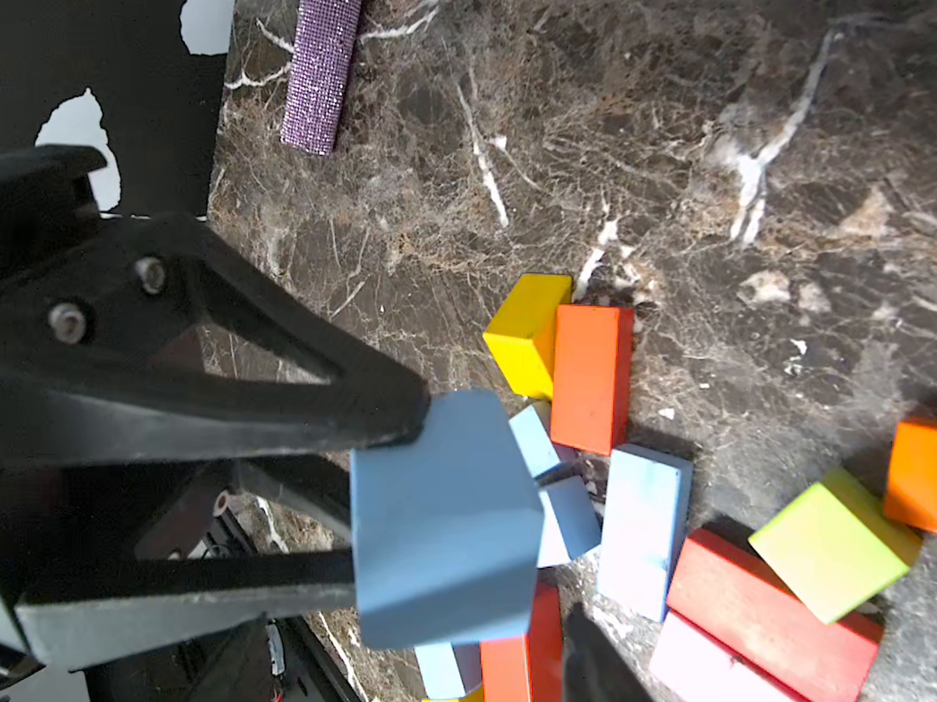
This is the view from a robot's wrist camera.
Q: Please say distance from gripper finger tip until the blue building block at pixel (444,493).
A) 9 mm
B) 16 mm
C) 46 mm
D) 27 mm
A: D
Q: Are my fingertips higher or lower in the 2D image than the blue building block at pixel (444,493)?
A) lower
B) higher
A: A
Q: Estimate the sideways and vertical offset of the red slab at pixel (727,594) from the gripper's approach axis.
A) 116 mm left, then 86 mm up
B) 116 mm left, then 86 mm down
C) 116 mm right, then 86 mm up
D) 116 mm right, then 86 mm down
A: D
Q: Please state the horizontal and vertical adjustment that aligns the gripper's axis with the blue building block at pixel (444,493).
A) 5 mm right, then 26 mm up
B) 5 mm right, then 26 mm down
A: A
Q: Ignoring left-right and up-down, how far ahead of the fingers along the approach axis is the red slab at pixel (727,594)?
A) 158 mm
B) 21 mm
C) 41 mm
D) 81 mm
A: D
